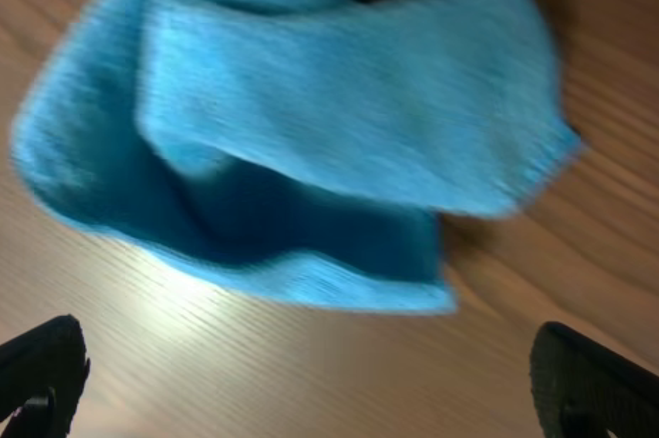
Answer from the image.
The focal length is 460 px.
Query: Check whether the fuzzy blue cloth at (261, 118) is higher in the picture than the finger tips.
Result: yes
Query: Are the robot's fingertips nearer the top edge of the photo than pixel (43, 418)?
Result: yes
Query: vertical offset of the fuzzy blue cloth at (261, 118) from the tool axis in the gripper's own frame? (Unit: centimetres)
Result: up 2.1 cm
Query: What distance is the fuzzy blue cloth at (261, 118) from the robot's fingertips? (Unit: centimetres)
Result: 10.2 cm
